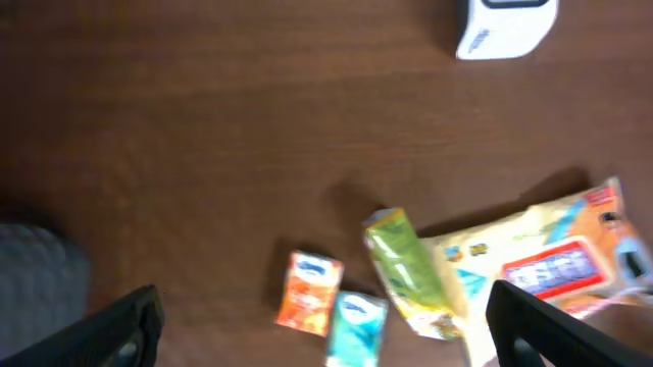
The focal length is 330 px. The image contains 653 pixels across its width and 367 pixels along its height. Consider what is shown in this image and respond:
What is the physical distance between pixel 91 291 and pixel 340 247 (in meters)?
0.29

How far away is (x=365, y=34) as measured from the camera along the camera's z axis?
0.41 m

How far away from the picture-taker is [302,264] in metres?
0.34

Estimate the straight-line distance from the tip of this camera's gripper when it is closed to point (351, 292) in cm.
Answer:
26.4

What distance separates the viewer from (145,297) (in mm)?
88

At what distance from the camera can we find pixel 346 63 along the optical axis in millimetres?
405

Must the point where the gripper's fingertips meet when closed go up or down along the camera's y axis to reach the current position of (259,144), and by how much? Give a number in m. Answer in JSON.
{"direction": "up", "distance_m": 0.081}

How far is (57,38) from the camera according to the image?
0.42 meters

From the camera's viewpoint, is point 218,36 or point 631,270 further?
point 218,36

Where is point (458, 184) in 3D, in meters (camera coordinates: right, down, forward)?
(0.150, -0.001, 0.381)

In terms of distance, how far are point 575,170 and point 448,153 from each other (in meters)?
0.15

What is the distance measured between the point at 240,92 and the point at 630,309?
50.3 cm

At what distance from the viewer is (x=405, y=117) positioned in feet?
1.29

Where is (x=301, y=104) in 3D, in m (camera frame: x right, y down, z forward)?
(-0.032, -0.096, 0.398)

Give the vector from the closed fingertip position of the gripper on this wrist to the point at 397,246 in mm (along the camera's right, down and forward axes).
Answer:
(67, 25, 220)

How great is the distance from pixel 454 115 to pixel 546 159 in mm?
117

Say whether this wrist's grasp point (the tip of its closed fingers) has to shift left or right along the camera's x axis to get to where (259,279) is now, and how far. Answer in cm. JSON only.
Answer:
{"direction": "left", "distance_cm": 7.6}

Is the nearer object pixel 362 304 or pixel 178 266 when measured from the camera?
pixel 362 304

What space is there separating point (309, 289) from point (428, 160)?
197 millimetres

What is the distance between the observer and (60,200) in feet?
1.27

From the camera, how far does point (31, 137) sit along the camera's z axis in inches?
15.66

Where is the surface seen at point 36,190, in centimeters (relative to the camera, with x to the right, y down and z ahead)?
(-34.6, 0.7, 38.8)

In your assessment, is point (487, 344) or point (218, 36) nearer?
point (487, 344)

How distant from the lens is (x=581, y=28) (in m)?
0.41

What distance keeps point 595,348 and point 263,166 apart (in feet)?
1.16
